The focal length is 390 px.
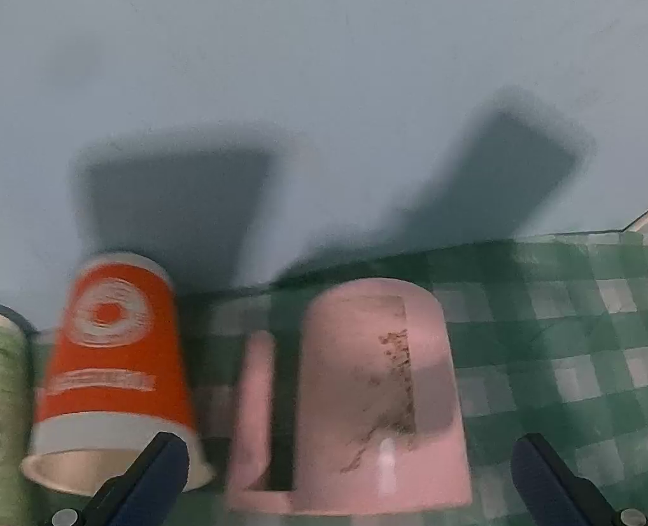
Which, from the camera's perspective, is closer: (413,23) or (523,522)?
(413,23)

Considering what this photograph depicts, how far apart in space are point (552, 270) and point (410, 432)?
0.639 feet

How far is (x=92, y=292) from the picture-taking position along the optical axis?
167 mm

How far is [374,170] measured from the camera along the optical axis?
7.28 inches

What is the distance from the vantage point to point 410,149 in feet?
0.582

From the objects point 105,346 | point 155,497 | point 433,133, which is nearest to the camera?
point 155,497

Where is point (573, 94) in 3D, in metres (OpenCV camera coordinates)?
(0.123, -0.091, 0.156)

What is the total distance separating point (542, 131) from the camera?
177mm

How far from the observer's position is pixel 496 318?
0.761ft

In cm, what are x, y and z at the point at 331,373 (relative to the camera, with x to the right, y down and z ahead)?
(0.3, 4.3, 14.7)

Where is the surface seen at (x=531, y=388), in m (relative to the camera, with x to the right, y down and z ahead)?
(0.126, 0.073, 0.205)

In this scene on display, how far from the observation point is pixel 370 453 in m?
0.121

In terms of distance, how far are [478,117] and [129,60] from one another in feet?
0.489

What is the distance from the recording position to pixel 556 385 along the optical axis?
0.673 ft

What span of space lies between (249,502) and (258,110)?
0.167 meters

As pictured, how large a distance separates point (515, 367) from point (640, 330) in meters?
0.129

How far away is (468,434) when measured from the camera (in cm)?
18.9

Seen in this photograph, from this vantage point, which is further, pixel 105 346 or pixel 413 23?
pixel 105 346

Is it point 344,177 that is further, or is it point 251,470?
point 344,177

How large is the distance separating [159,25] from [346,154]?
10.0cm

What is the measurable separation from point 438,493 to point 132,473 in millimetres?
102

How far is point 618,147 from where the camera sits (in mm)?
190

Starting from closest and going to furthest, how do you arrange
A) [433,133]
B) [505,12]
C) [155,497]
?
1. [155,497]
2. [505,12]
3. [433,133]
